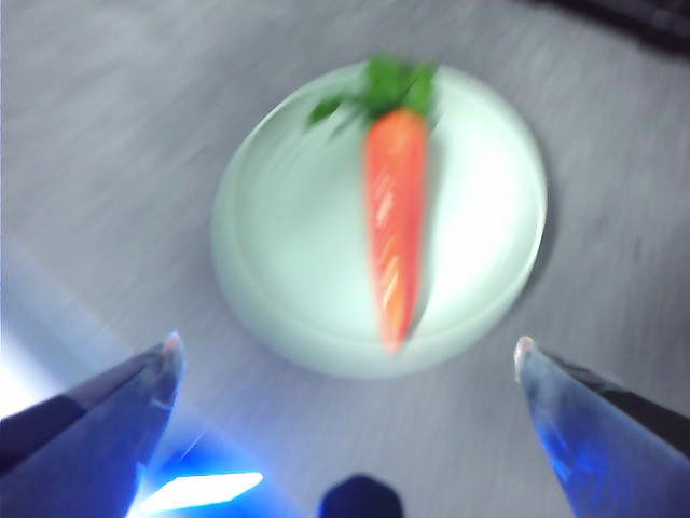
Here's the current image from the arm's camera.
**So how far away from us is the plate located at 281,271 in this picture, in cm? Just the number.**
31.8

**For this image, determine the depth of the spot at 71,149. (in cm) Just the number.**
38.3

**depth of the spot at 102,105
(in cm) Just the number.**
39.0

**How far does the spot at 597,26 lie from the point of view of this shot, in cm? Just the number.**
32.4

**In this picture, how far from the camera is the spot at 447,434, in cm? Just the number.**
9.5

**The plate located at 281,271 and the spot at 597,26: distance, in cm? Just the number.**
26.5

**How far is the spot at 159,32 from where the picture was taken, in cm? Just the number.**
39.9

**Do you think the spot at 445,450 or the spot at 562,301 is closer to the camera?**
spot at 445,450

